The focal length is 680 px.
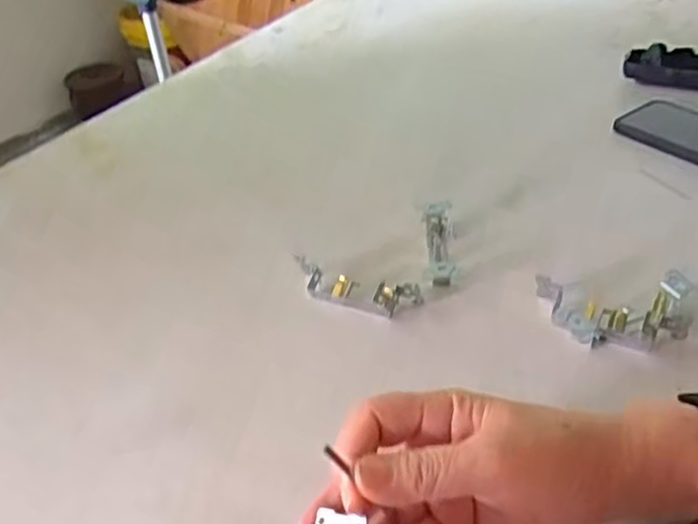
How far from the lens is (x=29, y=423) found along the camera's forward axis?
447 millimetres

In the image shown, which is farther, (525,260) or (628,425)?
(525,260)

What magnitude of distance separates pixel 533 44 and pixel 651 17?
233 millimetres

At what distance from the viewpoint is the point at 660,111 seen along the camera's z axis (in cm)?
72.2

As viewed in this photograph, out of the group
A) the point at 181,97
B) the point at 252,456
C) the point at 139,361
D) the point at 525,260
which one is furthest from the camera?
the point at 181,97

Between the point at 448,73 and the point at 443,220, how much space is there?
1.632 ft

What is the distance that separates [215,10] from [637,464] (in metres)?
2.307

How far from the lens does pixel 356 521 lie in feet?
1.007

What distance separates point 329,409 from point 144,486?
12.5cm

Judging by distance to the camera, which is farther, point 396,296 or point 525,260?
point 525,260

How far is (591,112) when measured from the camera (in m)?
0.910

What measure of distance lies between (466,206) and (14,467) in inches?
15.70

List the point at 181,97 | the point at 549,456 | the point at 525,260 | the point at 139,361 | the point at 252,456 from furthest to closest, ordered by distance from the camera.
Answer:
the point at 181,97, the point at 525,260, the point at 139,361, the point at 252,456, the point at 549,456

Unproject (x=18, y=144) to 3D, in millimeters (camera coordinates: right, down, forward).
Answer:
(-1204, -427, 2500)

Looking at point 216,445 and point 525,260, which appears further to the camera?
point 525,260

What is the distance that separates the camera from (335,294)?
20.90 inches

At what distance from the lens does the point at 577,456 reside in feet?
1.010

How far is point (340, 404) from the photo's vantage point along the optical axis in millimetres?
452

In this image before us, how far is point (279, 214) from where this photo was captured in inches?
24.23

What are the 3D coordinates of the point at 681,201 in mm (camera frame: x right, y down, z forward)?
(299, -54, 609)

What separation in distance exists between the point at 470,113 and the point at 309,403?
661mm

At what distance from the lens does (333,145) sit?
921mm

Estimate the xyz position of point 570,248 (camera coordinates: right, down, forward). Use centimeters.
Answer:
(18.7, -1.1, 57.0)
